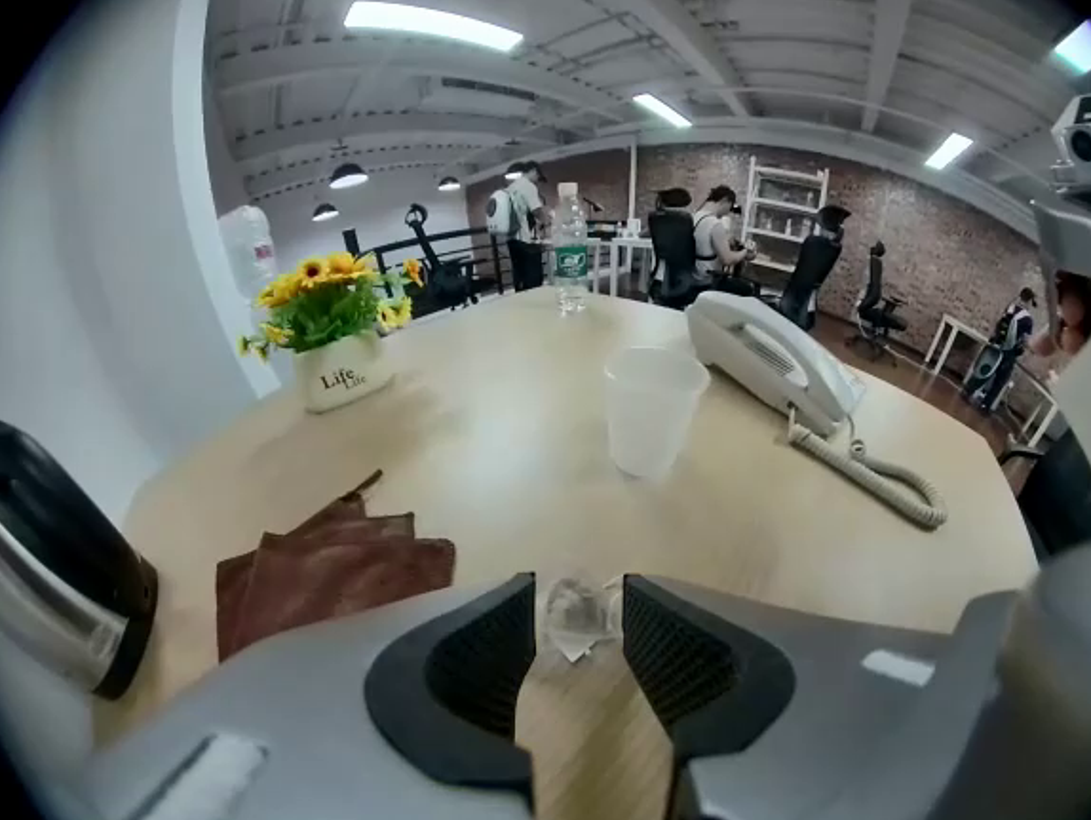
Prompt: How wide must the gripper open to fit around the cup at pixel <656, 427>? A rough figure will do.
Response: 6 cm

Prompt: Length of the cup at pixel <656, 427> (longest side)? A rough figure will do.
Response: 9 cm

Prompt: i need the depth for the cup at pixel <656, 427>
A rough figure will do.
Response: 18 cm

